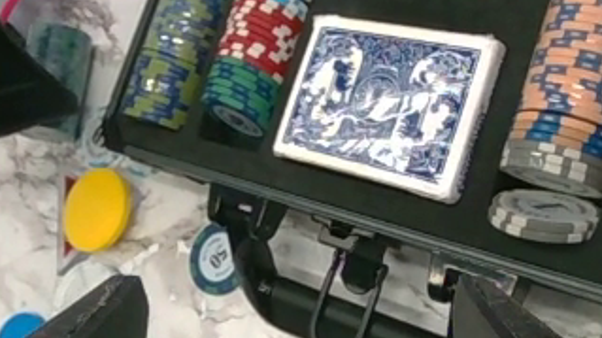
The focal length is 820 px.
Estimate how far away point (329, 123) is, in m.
0.349
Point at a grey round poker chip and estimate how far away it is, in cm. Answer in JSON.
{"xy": [540, 216], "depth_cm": 28.6}
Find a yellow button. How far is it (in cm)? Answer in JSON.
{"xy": [100, 193], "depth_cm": 47.7}
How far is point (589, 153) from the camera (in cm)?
28.2
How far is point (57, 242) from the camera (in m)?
0.510
